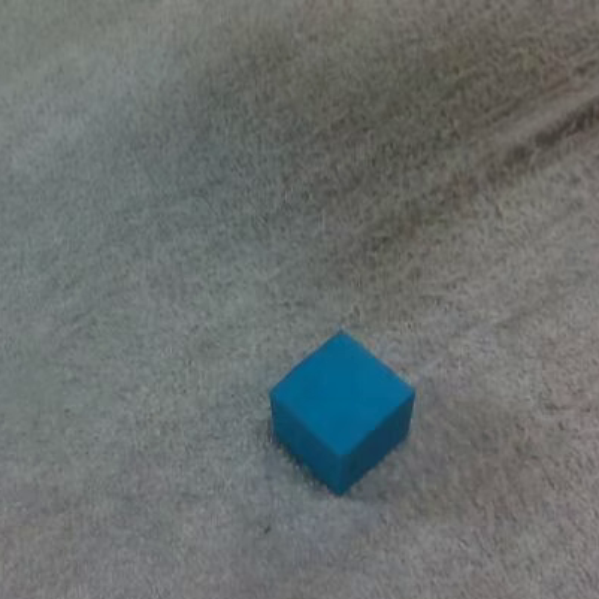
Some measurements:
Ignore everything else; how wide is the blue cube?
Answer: 2 inches
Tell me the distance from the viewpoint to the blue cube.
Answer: 12 inches
